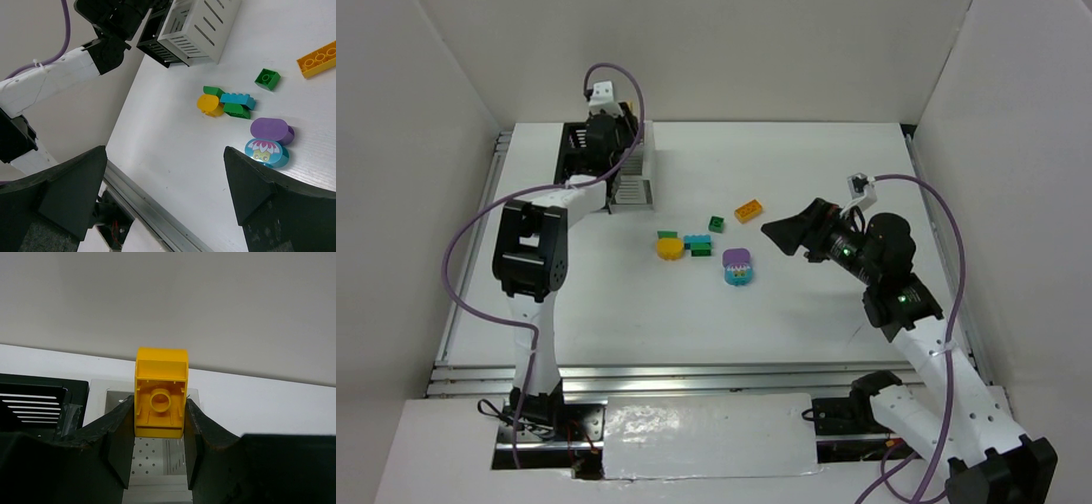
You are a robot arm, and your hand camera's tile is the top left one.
- Would the hand remain short of the orange brick seen at (319, 58) following a 90 mm forward move along its axis?
= yes
- Looking down from my wrist, is the orange brick seen at (319, 58) off to my left?
= no
